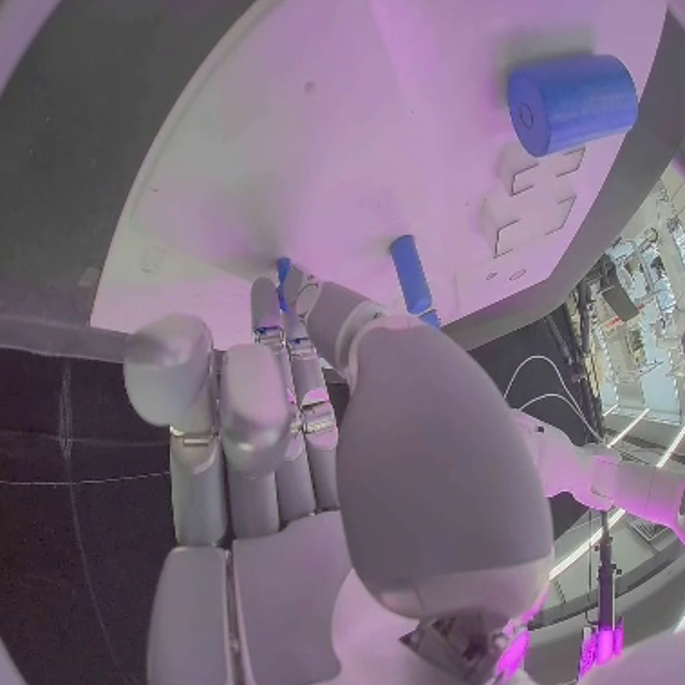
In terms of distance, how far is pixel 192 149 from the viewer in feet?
0.239

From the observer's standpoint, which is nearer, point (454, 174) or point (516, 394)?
point (454, 174)

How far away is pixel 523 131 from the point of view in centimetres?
7.6

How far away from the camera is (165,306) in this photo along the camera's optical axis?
146 millimetres

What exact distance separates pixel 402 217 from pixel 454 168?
4.0 centimetres

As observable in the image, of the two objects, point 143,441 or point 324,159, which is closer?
point 324,159

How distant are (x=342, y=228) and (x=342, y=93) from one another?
0.068 metres

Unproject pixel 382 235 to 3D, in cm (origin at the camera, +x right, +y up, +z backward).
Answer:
(2.5, 5.6, -15.4)

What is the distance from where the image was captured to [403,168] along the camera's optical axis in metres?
0.110

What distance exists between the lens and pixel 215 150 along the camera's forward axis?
0.257 feet

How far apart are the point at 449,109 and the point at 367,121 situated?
3.7cm

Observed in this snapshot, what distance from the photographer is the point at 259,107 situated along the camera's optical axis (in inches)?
2.79

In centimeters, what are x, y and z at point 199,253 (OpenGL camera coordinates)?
(-7.9, 4.0, -12.0)

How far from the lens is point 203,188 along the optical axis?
3.51 inches

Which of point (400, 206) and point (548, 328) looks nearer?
point (400, 206)

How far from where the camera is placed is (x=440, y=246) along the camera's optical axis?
176mm

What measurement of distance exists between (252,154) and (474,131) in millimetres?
103
